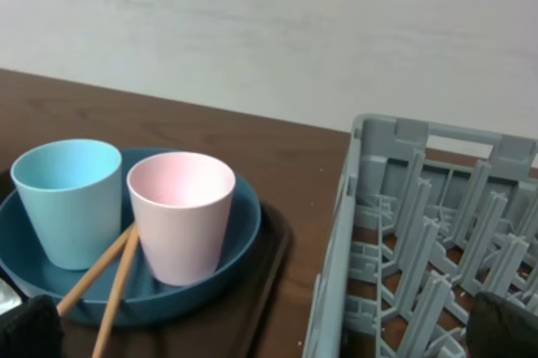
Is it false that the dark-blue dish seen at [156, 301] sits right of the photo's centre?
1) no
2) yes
2

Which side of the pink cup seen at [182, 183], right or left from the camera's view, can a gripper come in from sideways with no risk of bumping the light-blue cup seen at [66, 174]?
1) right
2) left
1

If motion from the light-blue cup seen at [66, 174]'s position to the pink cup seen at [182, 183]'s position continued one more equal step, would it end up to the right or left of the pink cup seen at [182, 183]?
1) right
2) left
1

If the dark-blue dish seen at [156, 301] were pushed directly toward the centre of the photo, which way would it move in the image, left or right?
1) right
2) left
1

